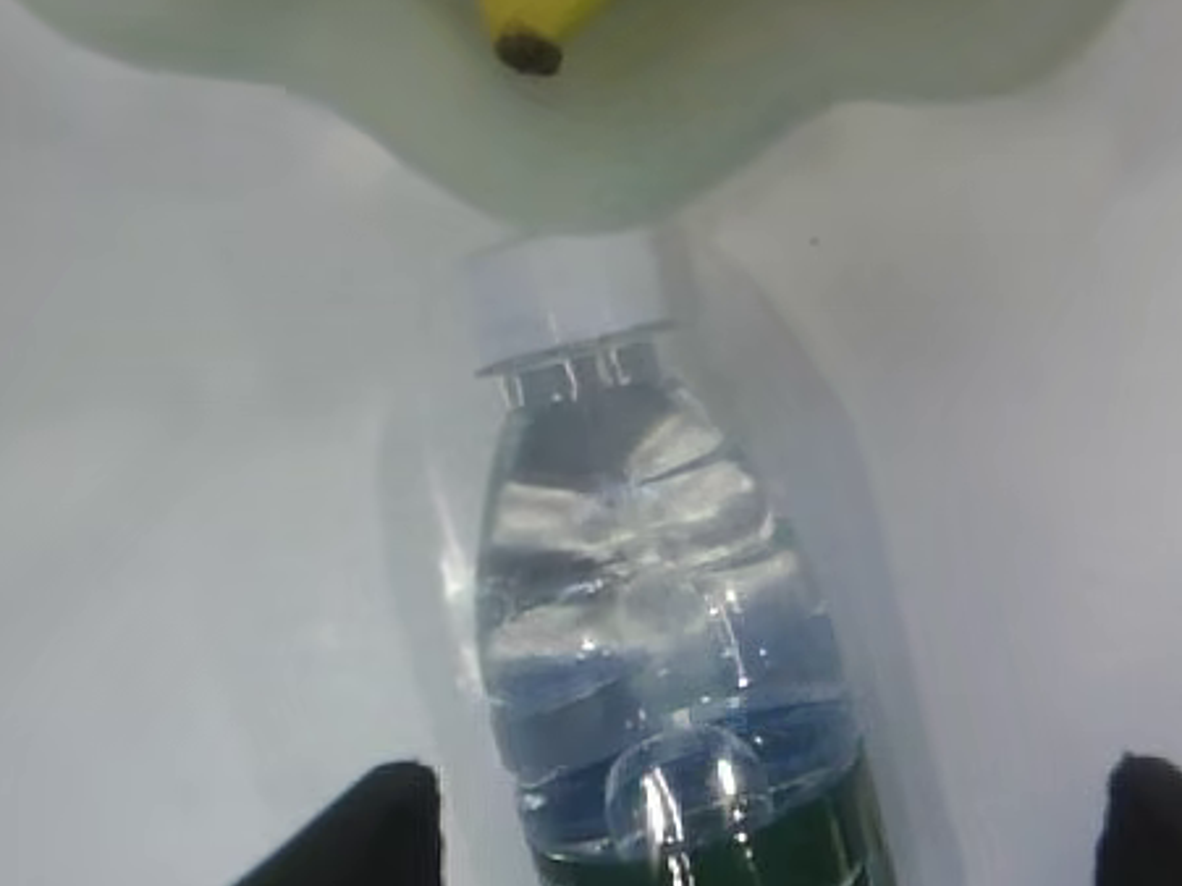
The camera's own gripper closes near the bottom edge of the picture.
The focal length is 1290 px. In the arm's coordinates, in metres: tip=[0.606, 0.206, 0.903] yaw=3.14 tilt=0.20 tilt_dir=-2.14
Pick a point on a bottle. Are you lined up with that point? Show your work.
Bottle: at (680, 740)
Where the gripper would land: (709, 608)
Gap right in the picture: about -0.005 m
Gap up in the picture: about -0.018 m
Picture right, in the arm's axes = (cos(yaw), sin(yaw)) = (cos(3.14), sin(3.14)) = (-1.000, 0.002)
Picture up, in the arm's axes = (-sin(yaw), cos(yaw)) = (-0.002, -1.000)
Move = gap right * picture right + gap up * picture up = -0.005 * (-1.000, 0.002) + (-0.018) * (-0.002, -1.000) = (0.005, 0.018) m
Goal = tip + move = (0.606, 0.206) + (0.005, 0.018) = (0.611, 0.224) m
Length of the move = sqrt(0.005^2 + 0.018^2) = 0.019 m
Lined up (within 0.02 m)? 0.019 < 0.02, so yes
